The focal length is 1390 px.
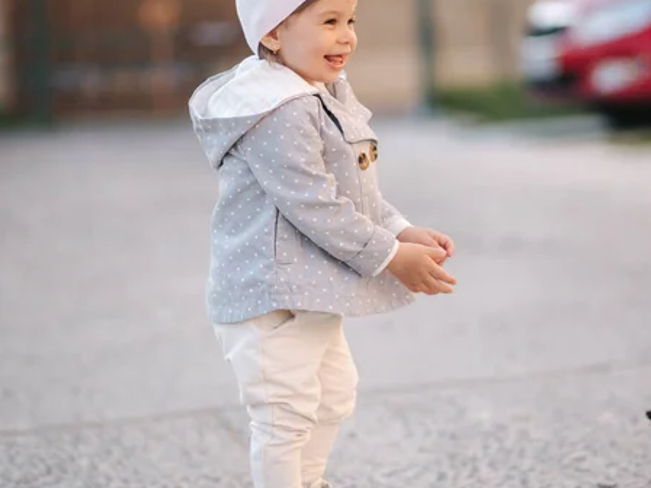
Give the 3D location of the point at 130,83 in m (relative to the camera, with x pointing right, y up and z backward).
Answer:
(-2.24, 1.84, -16.04)

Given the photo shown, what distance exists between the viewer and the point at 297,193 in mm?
2583

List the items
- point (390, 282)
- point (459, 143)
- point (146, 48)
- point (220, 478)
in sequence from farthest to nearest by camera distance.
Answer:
point (146, 48) → point (459, 143) → point (220, 478) → point (390, 282)

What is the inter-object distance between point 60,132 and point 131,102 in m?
1.77

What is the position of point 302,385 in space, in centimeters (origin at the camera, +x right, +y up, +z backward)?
(-4, -27, -267)

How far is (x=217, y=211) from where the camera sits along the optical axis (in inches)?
109

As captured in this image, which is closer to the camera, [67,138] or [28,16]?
[67,138]

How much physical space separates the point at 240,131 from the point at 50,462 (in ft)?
4.26

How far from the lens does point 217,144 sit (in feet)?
8.86

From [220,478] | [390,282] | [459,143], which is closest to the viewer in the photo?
[390,282]

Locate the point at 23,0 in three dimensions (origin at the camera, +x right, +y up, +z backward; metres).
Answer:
(-3.50, 2.83, -16.31)

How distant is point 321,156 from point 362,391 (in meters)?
1.58

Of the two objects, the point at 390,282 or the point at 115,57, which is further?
the point at 115,57

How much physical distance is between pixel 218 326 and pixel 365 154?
0.44 m

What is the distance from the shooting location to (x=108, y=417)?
3.93 meters

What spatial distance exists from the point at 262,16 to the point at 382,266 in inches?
20.7

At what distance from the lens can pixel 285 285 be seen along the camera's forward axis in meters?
2.62

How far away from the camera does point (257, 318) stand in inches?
105

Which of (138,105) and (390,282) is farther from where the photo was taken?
(138,105)

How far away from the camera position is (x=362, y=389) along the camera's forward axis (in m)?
4.14

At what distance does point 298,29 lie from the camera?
2.66 m

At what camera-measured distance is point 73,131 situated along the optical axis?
579 inches

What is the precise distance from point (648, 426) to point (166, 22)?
12971 mm
